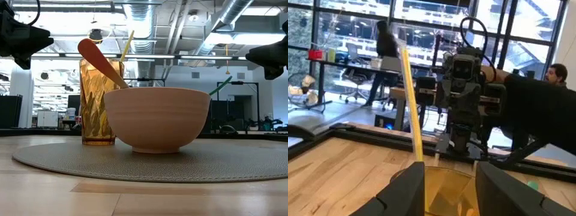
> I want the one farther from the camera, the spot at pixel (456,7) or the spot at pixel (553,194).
spot at pixel (456,7)
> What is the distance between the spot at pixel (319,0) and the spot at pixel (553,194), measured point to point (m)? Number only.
5.05
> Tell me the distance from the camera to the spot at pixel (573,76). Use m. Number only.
4.31
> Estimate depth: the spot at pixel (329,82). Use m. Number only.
4.78
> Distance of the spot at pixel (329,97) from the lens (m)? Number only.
4.79
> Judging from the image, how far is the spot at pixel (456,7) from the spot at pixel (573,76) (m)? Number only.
2.15
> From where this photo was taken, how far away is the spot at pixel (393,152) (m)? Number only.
0.74
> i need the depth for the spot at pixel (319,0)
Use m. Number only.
4.74
